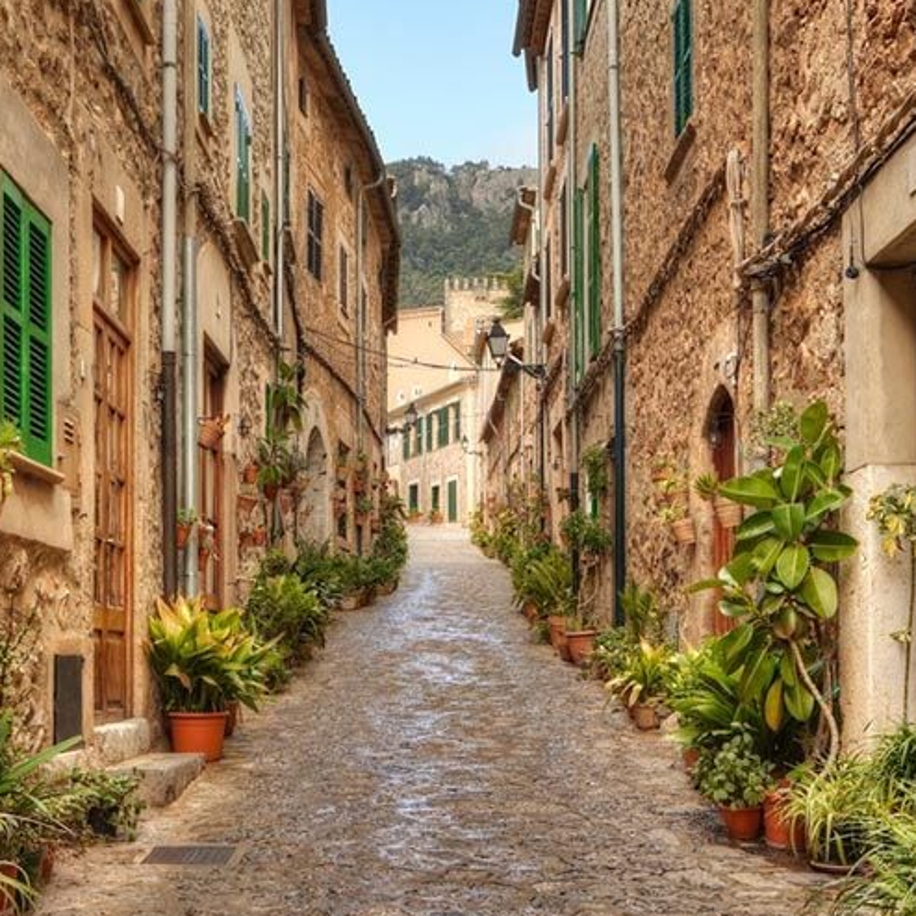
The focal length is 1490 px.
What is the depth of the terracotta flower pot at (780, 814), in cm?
635.9
